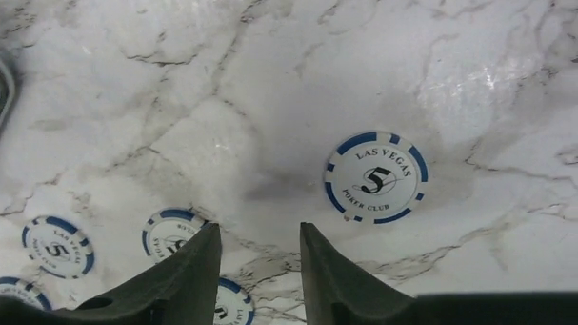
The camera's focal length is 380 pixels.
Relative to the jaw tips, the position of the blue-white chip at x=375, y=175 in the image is higher.
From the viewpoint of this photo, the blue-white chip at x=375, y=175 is 6 inches away.
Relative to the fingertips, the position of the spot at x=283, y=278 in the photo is lower.
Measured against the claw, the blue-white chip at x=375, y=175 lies right.
